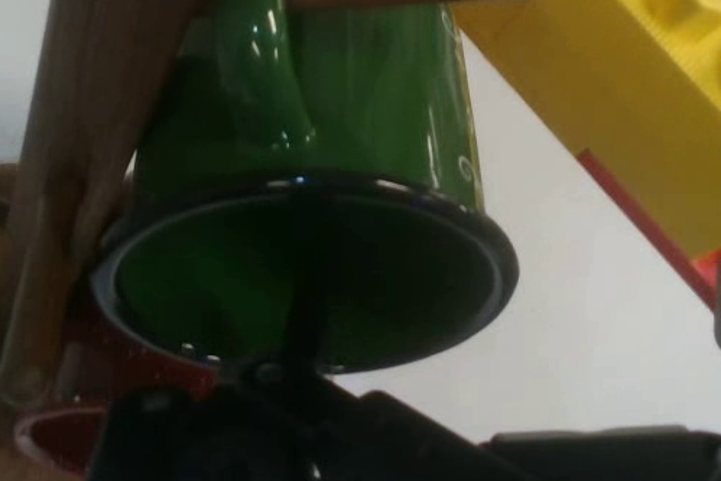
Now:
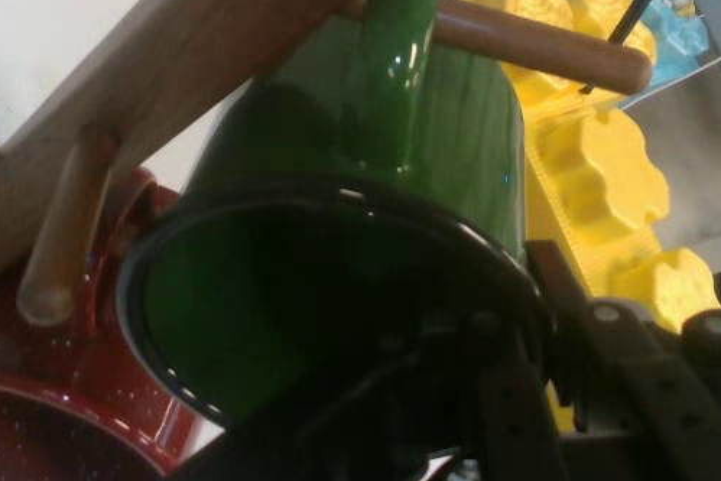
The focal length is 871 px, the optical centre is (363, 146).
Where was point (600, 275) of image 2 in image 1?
[709, 70]
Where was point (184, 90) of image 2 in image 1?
[105, 129]
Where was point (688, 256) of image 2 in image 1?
out of view
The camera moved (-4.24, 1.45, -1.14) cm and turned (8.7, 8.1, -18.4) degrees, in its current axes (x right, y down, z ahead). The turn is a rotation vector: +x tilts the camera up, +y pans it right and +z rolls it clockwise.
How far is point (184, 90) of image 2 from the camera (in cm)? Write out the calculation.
Match in image 1: (105, 129)
Lens distortion: small
Without the rotation = (105, 129) rotated by (-8.7, -8.1, 18.4) degrees = (-36, 157)
Shift in x = -36 - 184 = -220 px
Pixels from centre = -36 - 363 = -399 px
Depth = (focal length * move right - pixels from centre * move ahead) / shift = (871 * (-4.24) - (-399) * (-1.14)) / (-220) = (-3693.04 - 454.86) / (-220) = -4147.9 / (-220) = 18.9 cm
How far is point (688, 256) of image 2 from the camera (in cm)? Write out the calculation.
Match in image 1: out of view, so can't triangulate
Depth: about 89.6 cm
